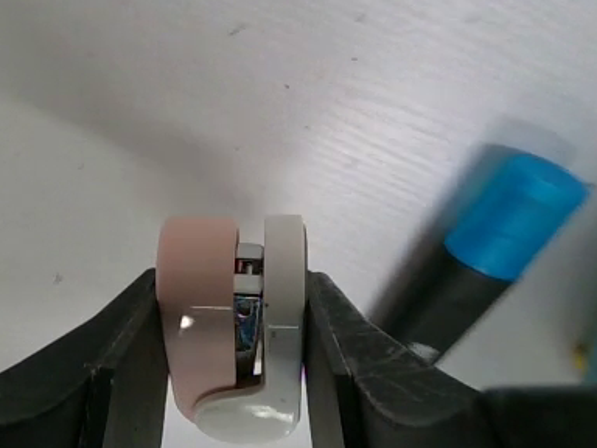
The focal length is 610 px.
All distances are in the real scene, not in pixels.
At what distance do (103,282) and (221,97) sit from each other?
0.076m

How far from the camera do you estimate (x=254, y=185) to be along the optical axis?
0.172m

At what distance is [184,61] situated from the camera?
149 millimetres

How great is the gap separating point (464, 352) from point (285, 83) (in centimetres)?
12.1

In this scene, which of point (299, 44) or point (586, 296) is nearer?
point (299, 44)

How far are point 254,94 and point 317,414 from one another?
82 mm

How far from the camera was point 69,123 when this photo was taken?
15.7 centimetres

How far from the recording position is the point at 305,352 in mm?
135

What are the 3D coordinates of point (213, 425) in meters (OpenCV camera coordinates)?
(-0.020, 0.048, 0.144)

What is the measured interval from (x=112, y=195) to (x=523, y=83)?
11.5cm

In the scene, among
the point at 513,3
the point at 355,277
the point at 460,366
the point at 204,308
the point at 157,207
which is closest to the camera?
the point at 204,308

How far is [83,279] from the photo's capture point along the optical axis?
0.191m

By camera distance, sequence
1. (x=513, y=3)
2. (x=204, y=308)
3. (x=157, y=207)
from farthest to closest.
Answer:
(x=157, y=207)
(x=513, y=3)
(x=204, y=308)

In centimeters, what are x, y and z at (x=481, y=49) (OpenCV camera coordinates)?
(4.5, -4.3, 15.1)

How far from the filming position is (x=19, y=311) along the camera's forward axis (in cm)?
19.8

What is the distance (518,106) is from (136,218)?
110mm

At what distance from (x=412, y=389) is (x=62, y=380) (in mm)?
45

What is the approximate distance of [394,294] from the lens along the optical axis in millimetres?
197

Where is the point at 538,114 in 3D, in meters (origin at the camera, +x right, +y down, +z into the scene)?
(0.063, -0.029, 0.163)

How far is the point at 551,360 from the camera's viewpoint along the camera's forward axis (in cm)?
22.4

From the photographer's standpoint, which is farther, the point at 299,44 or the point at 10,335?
the point at 10,335

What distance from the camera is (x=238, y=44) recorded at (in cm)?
14.7
